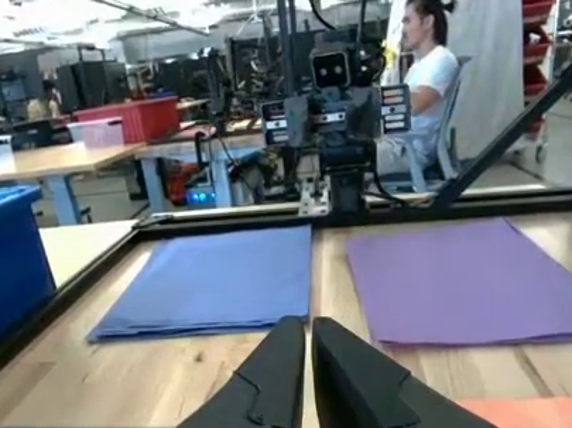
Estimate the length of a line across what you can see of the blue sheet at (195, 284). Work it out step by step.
Real span ≈ 24.4 cm
Edges: (125, 291), (309, 275)
Span in pixels = √((309 − 125)² + (291 − 275)²) = 185 px
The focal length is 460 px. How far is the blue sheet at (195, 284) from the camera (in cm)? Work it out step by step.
Depth = focal length × real span ÷ span in pixels = 460 × 24.4 ÷ 185 = 60.7 cm
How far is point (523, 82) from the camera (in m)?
3.287
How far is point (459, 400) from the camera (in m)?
0.342
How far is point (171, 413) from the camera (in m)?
0.373
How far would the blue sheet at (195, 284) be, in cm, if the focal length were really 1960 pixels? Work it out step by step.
Depth = focal length × real span ÷ span in pixels = 1960 × 24.4 ÷ 185 = 258.5 cm
